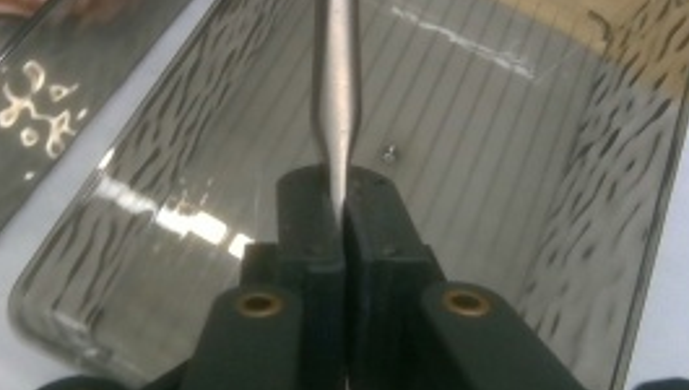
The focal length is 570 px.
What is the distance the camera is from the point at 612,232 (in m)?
0.202

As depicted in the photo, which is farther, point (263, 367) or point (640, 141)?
point (640, 141)

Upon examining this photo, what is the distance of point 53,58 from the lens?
0.588 feet

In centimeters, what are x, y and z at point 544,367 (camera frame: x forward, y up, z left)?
(6.4, -1.8, -2.1)

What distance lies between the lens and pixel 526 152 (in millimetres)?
268

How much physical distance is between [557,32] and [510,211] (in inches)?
4.04

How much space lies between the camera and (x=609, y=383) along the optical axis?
165mm

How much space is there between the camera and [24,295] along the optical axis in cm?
13.7

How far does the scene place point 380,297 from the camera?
0.261 ft

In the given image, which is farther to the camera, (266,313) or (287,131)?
(287,131)

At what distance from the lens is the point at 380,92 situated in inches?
10.40

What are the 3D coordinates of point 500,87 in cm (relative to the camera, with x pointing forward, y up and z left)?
(27.7, 5.2, -7.3)

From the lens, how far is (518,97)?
0.907 ft

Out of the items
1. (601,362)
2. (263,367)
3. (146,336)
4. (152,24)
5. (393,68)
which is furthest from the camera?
(393,68)

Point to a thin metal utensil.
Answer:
(336, 16)

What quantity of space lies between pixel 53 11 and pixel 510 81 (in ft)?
0.669

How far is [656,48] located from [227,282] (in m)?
0.198

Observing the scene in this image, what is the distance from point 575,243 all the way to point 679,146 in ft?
0.163
